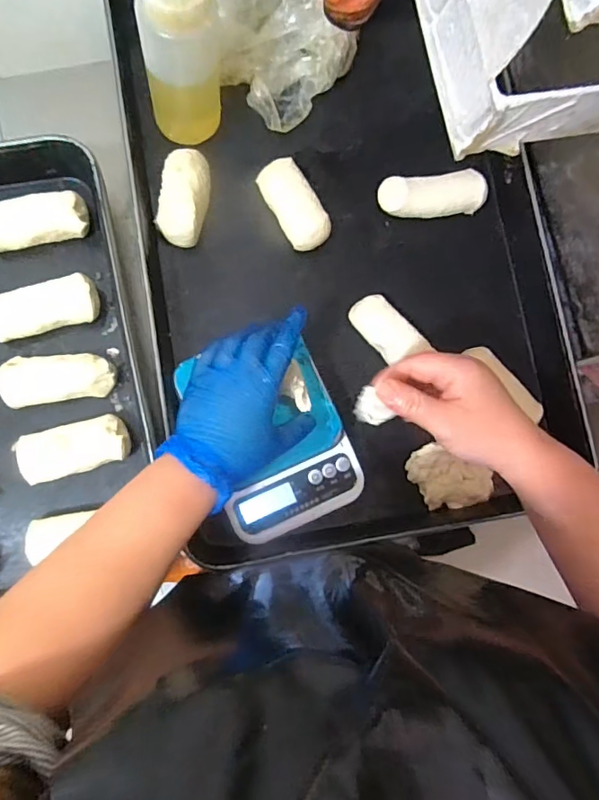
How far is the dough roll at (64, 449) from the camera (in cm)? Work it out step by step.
Opposite edges: (17, 464), (128, 434)
Actual size ≈ 10.3 cm
Apparent size = √((128 - 17)² + (464 - 434)²) = 115 px
Focal length ≈ 500 px
Depth = focal length · actual size / apparent size = 500 · 10.3 / 115 = 44.8 cm
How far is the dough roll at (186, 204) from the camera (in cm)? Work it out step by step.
Opposite edges: (191, 148), (176, 247)
Actual size ≈ 10.0 cm
Apparent size = √((191 - 176)² + (247 - 148)²) = 100 px
Depth = focal length · actual size / apparent size = 500 · 10.0 / 100 = 50.0 cm
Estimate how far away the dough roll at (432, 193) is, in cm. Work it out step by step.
Opposite edges: (377, 201), (488, 190)
Actual size ≈ 11.7 cm
Apparent size = √((488 - 377)² + (201 - 190)²) = 112 px
Depth = focal length · actual size / apparent size = 500 · 11.7 / 112 = 52.2 cm
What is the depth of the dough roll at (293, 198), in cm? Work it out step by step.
Opposite edges: (269, 162), (319, 246)
Actual size ≈ 10.1 cm
Apparent size = √((319 - 269)² + (246 - 162)²) = 98 px
Depth = focal length · actual size / apparent size = 500 · 10.1 / 98 = 51.5 cm
